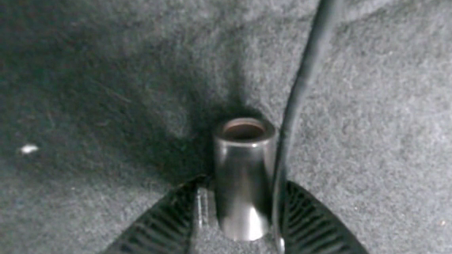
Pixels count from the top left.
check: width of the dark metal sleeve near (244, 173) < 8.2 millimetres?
No
